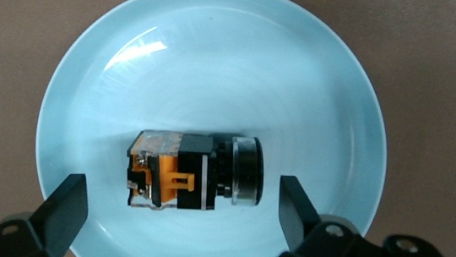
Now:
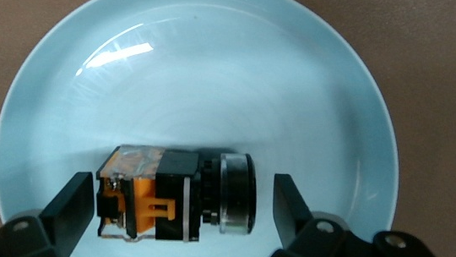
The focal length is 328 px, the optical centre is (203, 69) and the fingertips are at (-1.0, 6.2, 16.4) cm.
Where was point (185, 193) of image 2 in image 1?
[203, 168]
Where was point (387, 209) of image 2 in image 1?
[376, 188]
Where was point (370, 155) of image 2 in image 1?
[362, 140]
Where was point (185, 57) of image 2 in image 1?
[201, 53]
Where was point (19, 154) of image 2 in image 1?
[57, 137]
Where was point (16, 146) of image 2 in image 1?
[54, 131]
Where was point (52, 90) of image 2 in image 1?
[85, 82]
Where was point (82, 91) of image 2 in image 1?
[110, 83]
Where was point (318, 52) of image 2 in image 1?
[318, 50]
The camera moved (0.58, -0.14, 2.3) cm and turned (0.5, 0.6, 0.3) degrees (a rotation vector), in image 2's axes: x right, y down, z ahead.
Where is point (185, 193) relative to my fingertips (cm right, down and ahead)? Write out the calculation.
In image 1: (203, 168)
Lens distortion: small
With the camera's turn undone = (203, 168) rotated by (-0.5, -0.6, -0.3) degrees = (200, 171)
Shift in y = 171 - 193 = -22 px
Pixels from centre = 171 - 69 = 102 px
Depth = (focal length * move down - pixels from centre * move ahead) / shift = (328 * (-0.14) - 102 * 2.3) / (-22) = (-45.92 - 234.6) / (-22) = -280.52 / (-22) = 12.8 cm
Right of the camera = (x - centre x) * depth / focal length = (185 - 203) * 12.8 / 328 = -0.7 cm
Down from the camera = (y - centre y) * depth / focal length = (193 - 69) * 12.8 / 328 = 4.8 cm
Offset = (right, down, depth) - fingertips = (-0.7, 4.8, 12.8) - (-1.0, 6.2, 16.4) = (0.3, -1.4, -3.6) cm
Between the fingers? maybe
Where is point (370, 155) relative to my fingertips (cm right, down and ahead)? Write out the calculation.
In image 1: (362, 140)
Lens distortion: small, but there's too little parallax to triangulate reliably
Depth by eye ≈ 15.1 cm
Right of the camera = (x - centre x) * depth / focal length = (370 - 203) * 15.1 / 328 = 7.7 cm
Down from the camera = (y - centre y) * depth / focal length = (155 - 69) * 15.1 / 328 = 4.0 cm
Offset = (right, down, depth) - fingertips = (7.7, 4.0, 15.1) - (-1.0, 6.2, 16.4) = (8.7, -2.2, -1.3) cm
Between the fingers? no
